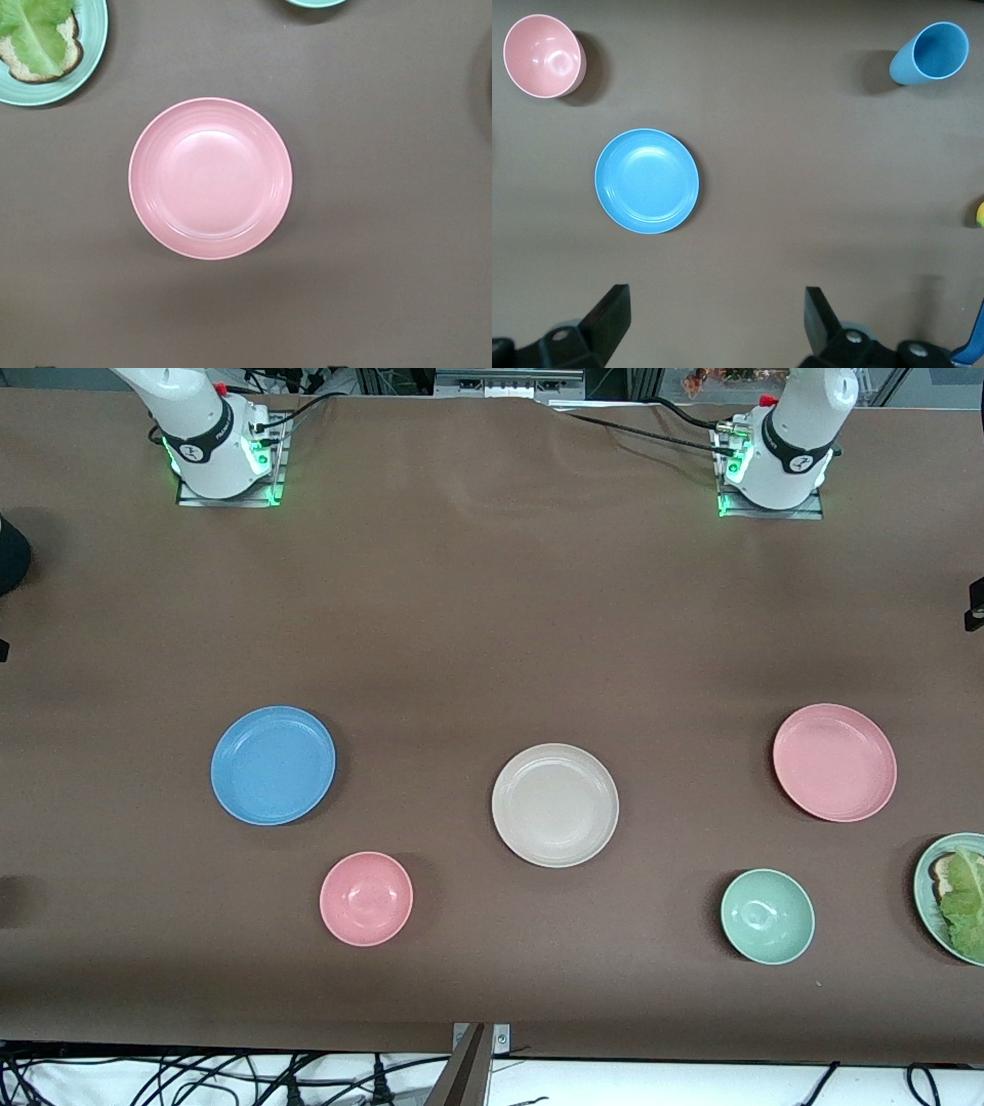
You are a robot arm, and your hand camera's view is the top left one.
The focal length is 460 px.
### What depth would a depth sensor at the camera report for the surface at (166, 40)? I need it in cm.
55.2 cm

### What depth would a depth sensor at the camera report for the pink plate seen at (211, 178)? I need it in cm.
56.9 cm

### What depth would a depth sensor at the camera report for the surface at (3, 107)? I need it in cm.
55.5 cm

